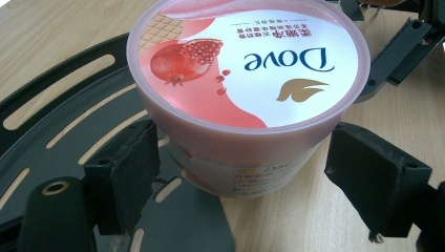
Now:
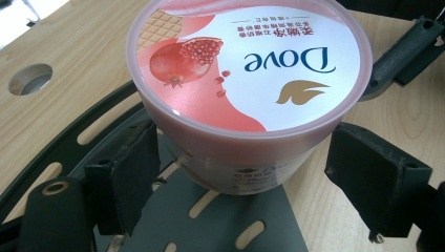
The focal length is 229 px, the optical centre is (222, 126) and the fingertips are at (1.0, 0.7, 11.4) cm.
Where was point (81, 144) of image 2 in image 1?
[10, 129]
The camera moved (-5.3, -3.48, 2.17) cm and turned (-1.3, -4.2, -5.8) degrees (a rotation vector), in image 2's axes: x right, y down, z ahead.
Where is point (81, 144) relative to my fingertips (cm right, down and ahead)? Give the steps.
Match in image 1: (10, 129)
Lens distortion: small
Corrected for the turn = (10, 129) rotated by (1.3, 4.2, 5.8) degrees = (40, 104)
Disparity in x = 40 − 81 = -41 px
Pixels from centre = 40 − 222 = -182 px
Depth = (focal length × move right − pixels from centre × move ahead) / disparity = (229 × (-5.3) − (-182) × 2.17) / (-41) = (-1213.7 − (-394.94)) / (-41) = -818.76 / (-41) = 20.0 cm
Right of the camera ≈ -12.5 cm
Down from the camera ≈ 1.6 cm
Offset = (right, down, depth) − fingertips = (-12.5, 1.6, 20.0) − (1.0, 0.7, 11.4) = (-13.5, 0.9, 8.6) cm
Is that point where the fingertips would close? no
